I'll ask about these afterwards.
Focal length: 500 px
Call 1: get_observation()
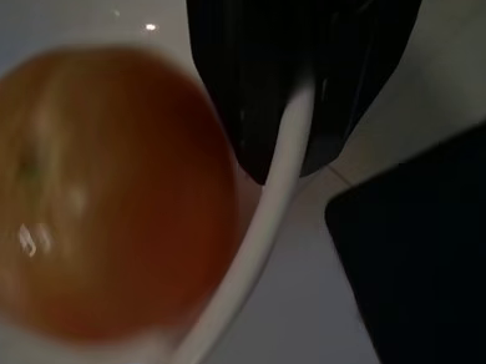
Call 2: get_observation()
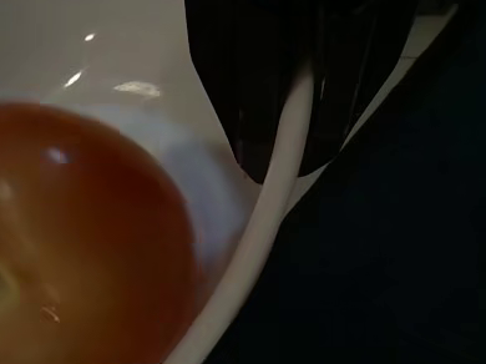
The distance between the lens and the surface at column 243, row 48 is 70 millimetres.
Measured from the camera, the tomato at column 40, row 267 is 96 millimetres away.
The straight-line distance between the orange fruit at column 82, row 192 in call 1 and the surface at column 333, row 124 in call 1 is 46 millimetres.
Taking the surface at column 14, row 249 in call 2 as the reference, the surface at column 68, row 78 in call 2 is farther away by 66 millimetres.
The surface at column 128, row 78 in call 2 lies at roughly 156 millimetres from the camera.
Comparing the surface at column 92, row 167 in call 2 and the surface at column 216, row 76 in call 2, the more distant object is the surface at column 92, row 167 in call 2.
